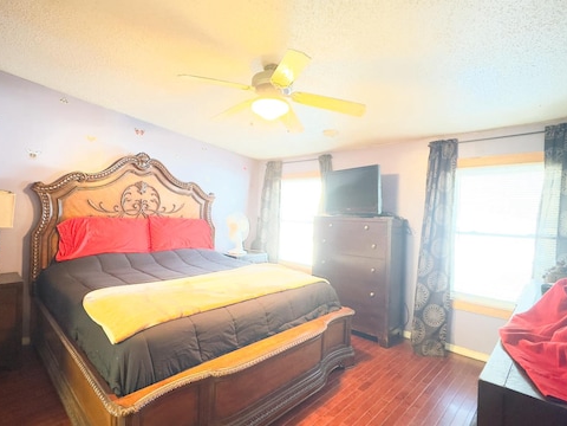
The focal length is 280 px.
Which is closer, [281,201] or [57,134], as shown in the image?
[57,134]

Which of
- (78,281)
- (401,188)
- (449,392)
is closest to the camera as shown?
(78,281)

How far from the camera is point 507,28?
1574mm

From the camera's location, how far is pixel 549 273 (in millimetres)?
2351

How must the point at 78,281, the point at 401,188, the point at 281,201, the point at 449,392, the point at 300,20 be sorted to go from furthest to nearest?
the point at 281,201 → the point at 401,188 → the point at 449,392 → the point at 78,281 → the point at 300,20

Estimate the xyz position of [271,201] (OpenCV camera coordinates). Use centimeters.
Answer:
(-24, -18, 447)

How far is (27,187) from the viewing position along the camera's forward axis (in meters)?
2.28

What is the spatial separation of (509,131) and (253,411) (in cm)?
324

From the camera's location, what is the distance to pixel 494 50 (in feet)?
5.74

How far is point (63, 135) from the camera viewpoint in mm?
2487

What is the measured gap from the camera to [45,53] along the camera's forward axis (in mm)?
1826

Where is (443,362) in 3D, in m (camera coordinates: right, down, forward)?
(1.46, 1.41, 2.88)

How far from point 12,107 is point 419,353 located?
4.45m

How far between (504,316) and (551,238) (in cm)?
80

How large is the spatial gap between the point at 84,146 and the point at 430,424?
144 inches

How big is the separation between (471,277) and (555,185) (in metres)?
1.08

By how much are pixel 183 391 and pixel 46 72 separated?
2.61 meters

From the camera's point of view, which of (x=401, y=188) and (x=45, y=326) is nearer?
(x=45, y=326)

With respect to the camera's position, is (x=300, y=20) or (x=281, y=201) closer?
(x=300, y=20)

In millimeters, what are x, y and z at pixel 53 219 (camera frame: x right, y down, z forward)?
(-2148, 61, 2367)

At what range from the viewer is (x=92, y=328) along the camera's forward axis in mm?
1392

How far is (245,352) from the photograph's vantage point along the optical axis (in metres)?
1.61

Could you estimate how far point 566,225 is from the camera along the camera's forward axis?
2639mm
